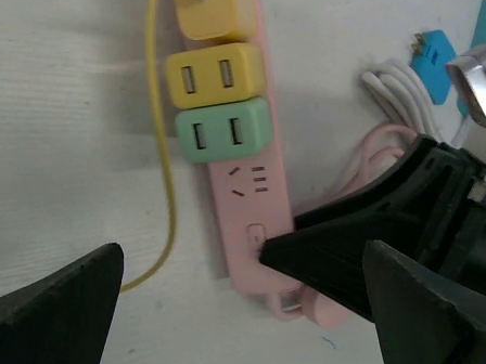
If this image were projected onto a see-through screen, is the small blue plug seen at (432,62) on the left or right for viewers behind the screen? Left
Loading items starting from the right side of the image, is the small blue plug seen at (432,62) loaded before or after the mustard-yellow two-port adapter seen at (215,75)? Before
